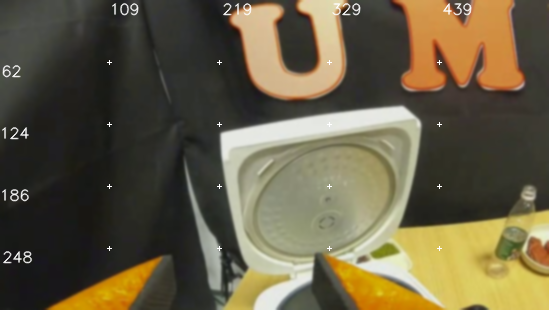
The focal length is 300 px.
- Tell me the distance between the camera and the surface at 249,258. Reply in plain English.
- I'd estimate 35.6 cm.
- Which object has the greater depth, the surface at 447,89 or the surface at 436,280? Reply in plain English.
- Farther: the surface at 447,89
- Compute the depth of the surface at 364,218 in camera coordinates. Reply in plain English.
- Close to 35.3 cm.
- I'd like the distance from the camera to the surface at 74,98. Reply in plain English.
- Close to 55.9 cm.
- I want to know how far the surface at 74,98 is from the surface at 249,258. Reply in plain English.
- Around 56.9 cm.
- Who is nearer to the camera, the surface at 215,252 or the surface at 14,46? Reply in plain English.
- Pretty sure it's the surface at 14,46.
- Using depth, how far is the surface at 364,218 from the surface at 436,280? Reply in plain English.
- My estimate is 32.5 cm.
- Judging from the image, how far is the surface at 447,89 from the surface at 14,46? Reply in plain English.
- Around 101.1 cm.
